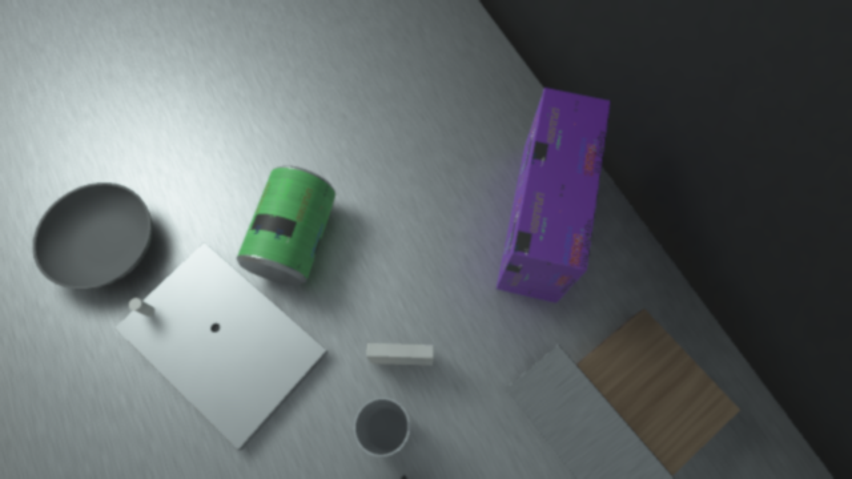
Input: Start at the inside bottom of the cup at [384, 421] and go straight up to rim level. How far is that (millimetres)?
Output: 71
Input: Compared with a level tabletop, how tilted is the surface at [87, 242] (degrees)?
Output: 0
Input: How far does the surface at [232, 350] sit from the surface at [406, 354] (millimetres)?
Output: 183
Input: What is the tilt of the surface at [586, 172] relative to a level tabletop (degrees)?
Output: 0
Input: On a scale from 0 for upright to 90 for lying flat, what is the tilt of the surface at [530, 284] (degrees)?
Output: 0
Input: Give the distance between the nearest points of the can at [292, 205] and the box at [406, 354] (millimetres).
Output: 96
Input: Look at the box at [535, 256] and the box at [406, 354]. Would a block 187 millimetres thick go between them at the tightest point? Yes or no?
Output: no
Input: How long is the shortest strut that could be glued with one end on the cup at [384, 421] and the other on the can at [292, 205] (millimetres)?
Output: 145
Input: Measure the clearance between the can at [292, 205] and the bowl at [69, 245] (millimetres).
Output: 104
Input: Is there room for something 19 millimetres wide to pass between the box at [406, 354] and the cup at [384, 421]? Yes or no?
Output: yes
